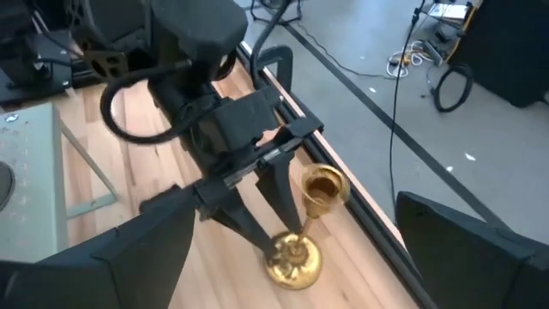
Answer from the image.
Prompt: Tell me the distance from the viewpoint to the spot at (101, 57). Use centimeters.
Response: 24.6 centimeters

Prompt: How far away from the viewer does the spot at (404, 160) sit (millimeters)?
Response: 1535 millimeters

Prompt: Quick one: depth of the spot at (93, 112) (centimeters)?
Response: 45.9 centimeters

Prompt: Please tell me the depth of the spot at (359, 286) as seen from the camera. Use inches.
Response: 11.8 inches

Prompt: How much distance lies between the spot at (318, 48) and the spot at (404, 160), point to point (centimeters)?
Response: 122.7 centimeters

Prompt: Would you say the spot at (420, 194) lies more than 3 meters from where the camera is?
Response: no

